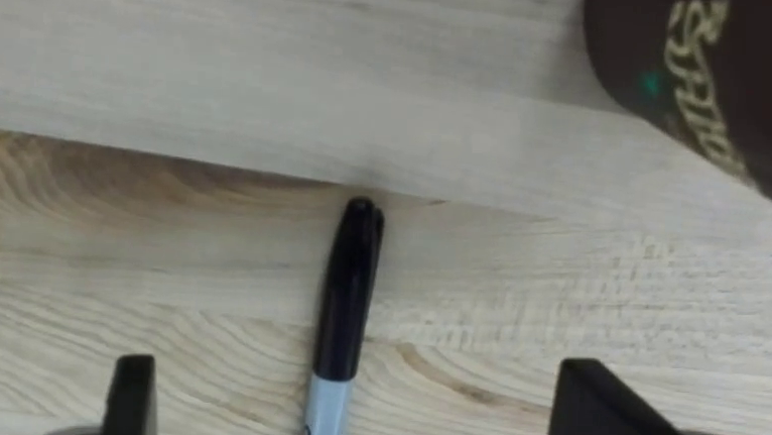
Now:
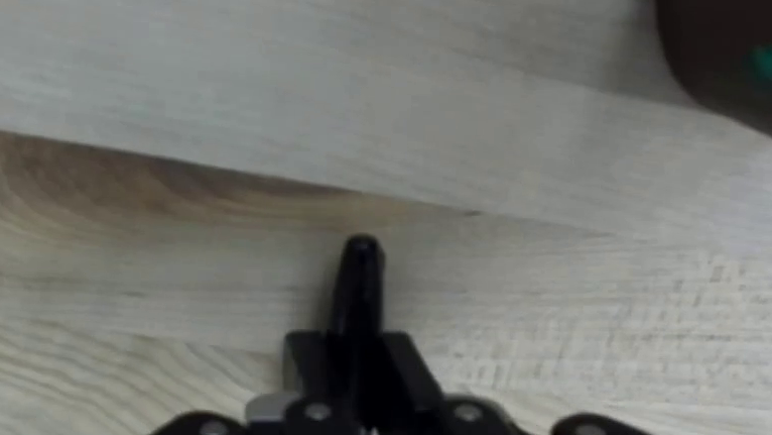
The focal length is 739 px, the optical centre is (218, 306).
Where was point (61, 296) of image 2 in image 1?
[98, 272]
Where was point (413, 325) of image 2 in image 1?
[390, 296]
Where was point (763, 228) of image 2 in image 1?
[687, 213]
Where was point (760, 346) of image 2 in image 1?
[690, 315]
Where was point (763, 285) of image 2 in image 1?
[690, 262]
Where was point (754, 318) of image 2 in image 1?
[683, 290]
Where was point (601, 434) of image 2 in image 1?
on the gripper
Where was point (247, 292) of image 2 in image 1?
[250, 268]
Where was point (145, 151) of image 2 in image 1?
[165, 153]
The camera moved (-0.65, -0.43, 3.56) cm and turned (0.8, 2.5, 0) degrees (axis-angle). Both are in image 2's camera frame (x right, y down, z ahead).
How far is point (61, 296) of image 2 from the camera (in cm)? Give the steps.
Match in image 1: (98, 272)
Lens distortion: small
Corrected for the turn = (98, 272) rotated by (-0.8, -2.5, 0) degrees = (65, 282)
Parallax in y = 282 − 296 = -14 px
Pixels from centre = 282 − 306 = -24 px
Depth = (focal length × move down − pixels from centre × move ahead) / parallax = (739 × (-0.43) − (-24) × 3.56) / (-14) = (-317.77 − (-85.44)) / (-14) = -232.33 / (-14) = 16.6 cm
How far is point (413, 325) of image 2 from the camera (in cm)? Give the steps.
Match in image 1: (390, 296)
Lens distortion: small
Corrected for the turn = (390, 296) rotated by (-0.8, -2.5, 0) degrees = (356, 306)
Parallax in x = 356 − 413 = -57 px
Pixels from centre = 356 − 218 = 138 px
Depth = (focal length × move right − pixels from centre × move ahead) / parallax = (739 × (-0.65) − 138 × 3.56) / (-57) = (-480.35 − 491.28) / (-57) = -971.63 / (-57) = 17.0 cm
